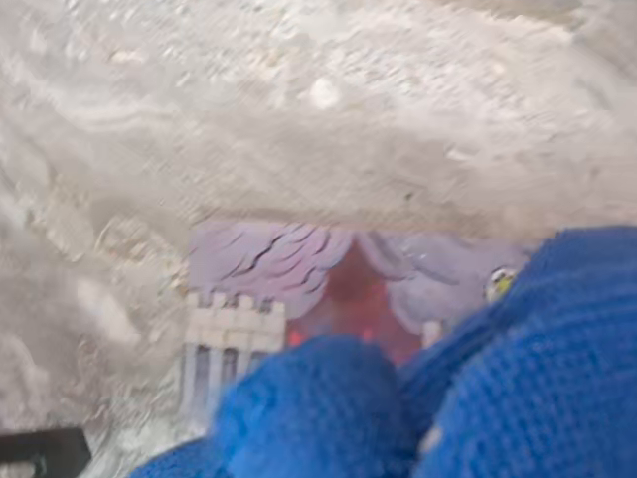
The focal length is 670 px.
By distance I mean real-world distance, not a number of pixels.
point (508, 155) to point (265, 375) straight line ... 15.6 centimetres
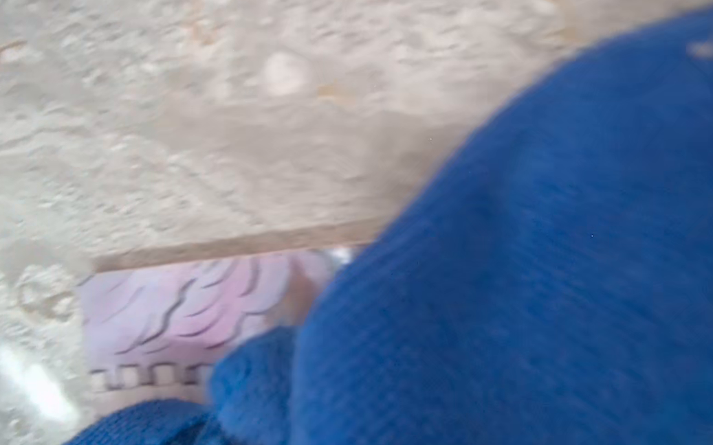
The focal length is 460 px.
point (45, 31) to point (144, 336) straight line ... 8.9 centimetres
